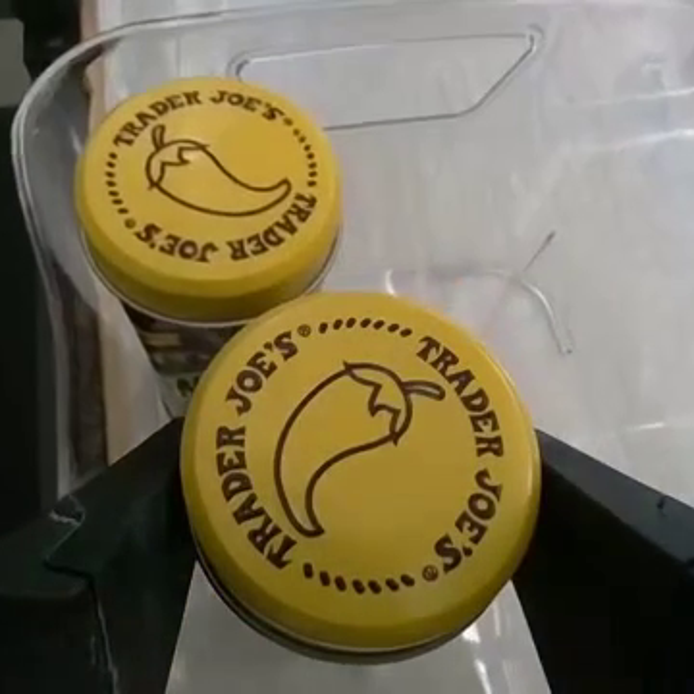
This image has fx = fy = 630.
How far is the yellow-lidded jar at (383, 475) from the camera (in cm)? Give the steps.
True size ≈ 4.7 cm
Endpoints: (182, 475), (538, 475)
Apparent size = 538 − 182 = 356 px
Depth = focal length × true size / apparent size = 630 × 4.7 / 356 = 8.3 cm
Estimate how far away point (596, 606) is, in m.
0.073
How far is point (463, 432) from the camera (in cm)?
8.5
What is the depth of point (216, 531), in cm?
7.9
